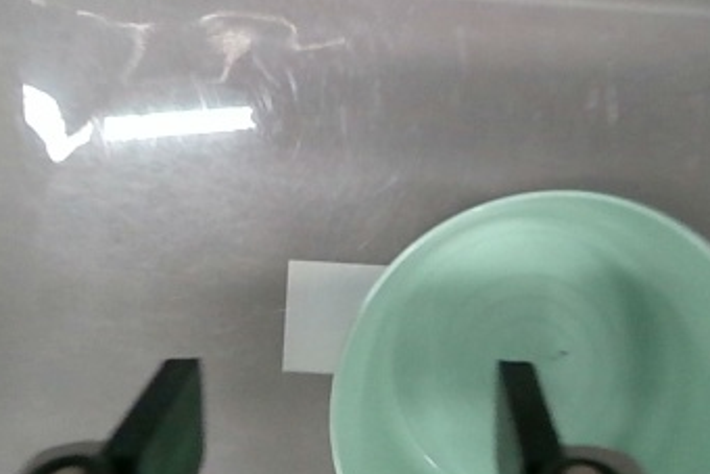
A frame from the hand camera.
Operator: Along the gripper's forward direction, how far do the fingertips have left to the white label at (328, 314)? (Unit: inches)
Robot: 4 in or so.
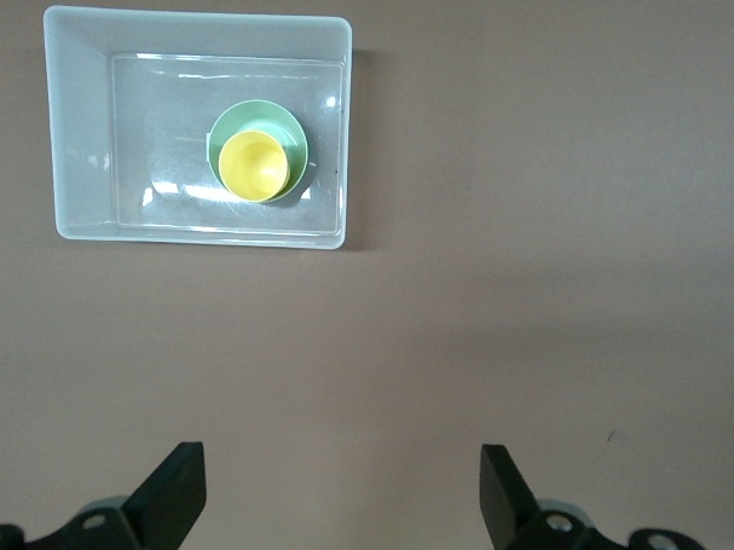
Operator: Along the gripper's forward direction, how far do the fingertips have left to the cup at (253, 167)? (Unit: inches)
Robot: 15 in or so.
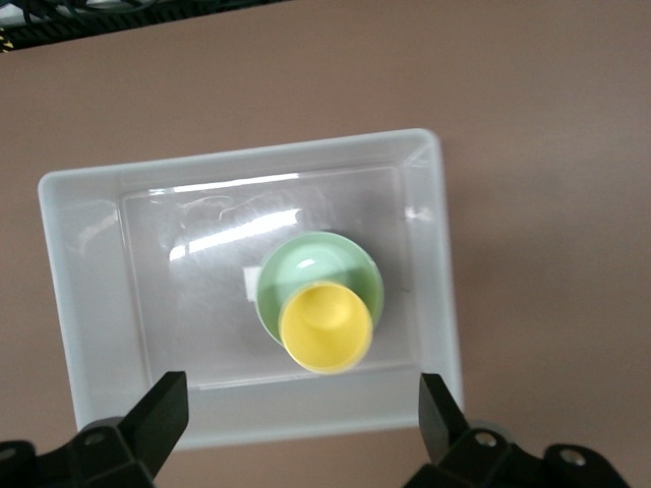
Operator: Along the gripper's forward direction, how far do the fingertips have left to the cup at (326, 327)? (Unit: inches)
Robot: 8 in or so.
